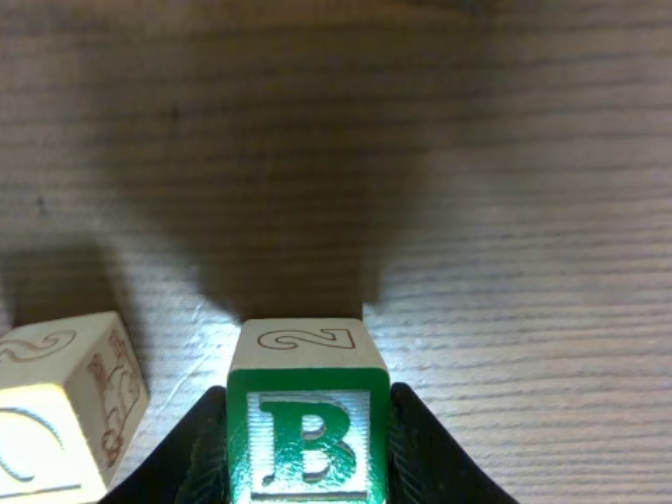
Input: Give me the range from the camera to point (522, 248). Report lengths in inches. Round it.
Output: I'd say 4 inches.
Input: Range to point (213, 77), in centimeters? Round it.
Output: It's about 9 centimeters away.
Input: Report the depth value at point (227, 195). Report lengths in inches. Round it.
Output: About 4 inches.
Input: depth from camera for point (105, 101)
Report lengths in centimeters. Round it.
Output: I'd estimate 9 centimeters.
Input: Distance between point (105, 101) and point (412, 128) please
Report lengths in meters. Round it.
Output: Roughly 0.07 meters.
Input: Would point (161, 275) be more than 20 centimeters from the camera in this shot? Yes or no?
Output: no
